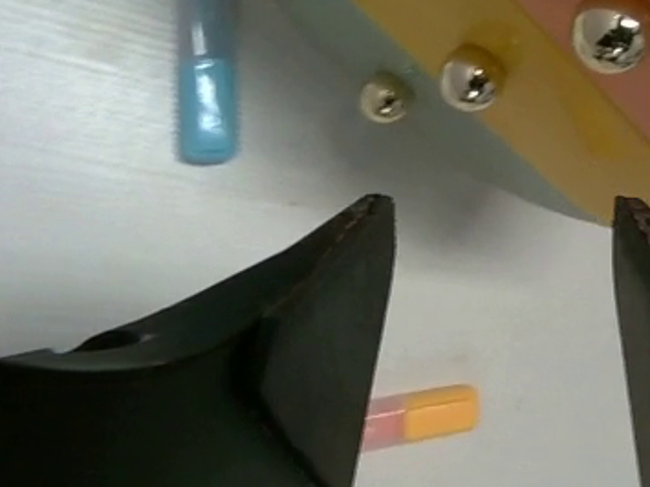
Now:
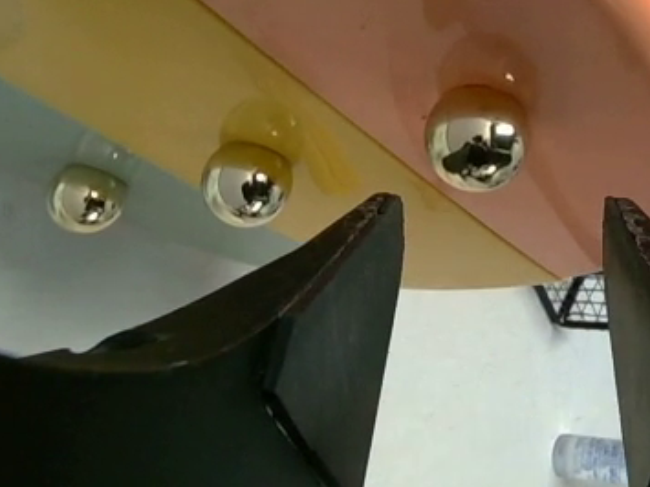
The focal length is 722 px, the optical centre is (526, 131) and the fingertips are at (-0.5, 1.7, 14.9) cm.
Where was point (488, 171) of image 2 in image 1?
[614, 53]
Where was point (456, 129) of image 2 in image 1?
[593, 18]
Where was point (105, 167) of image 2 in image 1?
[401, 77]
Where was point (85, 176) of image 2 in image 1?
[386, 81]
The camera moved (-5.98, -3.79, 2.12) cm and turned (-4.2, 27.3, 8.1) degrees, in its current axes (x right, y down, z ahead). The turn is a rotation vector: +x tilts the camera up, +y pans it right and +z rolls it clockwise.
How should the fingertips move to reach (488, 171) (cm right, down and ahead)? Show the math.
Match in image 1: (614, 53)
Lens distortion: small
Corrected for the turn = (614, 53) rotated by (4.2, -27.3, -8.1) degrees = (241, 5)
Parallax in x = 241 - 488 = -247 px
Pixels from centre = 241 - 526 = -285 px
Depth = (focal length * move right - pixels from centre * move ahead) / parallax = (722 * (-5.98) - (-285) * 2.12) / (-247) = (-4317.56 - (-604.2)) / (-247) = -3713.36 / (-247) = 15.0 cm
Right of the camera = (x - centre x) * depth / focal length = (488 - 526) * 15.0 / 722 = -0.8 cm
Down from the camera = (y - centre y) * depth / focal length = (171 - 131) * 15.0 / 722 = 0.8 cm
From the fingertips = (right, down, depth) - fingertips = (-0.8, 0.8, 15.0) - (-0.5, 1.7, 14.9) = (-0.3, -0.9, 0.1) cm
Would the fingertips close on that exact spot? maybe
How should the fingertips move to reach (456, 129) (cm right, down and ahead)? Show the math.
Match in image 1: (593, 18)
Lens distortion: small
Corrected for the turn = (593, 18) rotated by (4.2, -27.3, -8.1) degrees = (210, -32)
Parallax in x = 210 - 456 = -246 px
Pixels from centre = 210 - 526 = -316 px
Depth = (focal length * move right - pixels from centre * move ahead) / parallax = (722 * (-5.98) - (-316) * 2.12) / (-246) = (-4317.56 - (-669.92)) / (-246) = -3647.64 / (-246) = 14.8 cm
Right of the camera = (x - centre x) * depth / focal length = (456 - 526) * 14.8 / 722 = -1.4 cm
Down from the camera = (y - centre y) * depth / focal length = (129 - 131) * 14.8 / 722 = 0.0 cm
From the fingertips = (right, down, depth) - fingertips = (-1.4, 0.0, 14.8) - (-0.5, 1.7, 14.9) = (-0.9, -1.7, -0.1) cm
Would the fingertips close on that exact spot? maybe
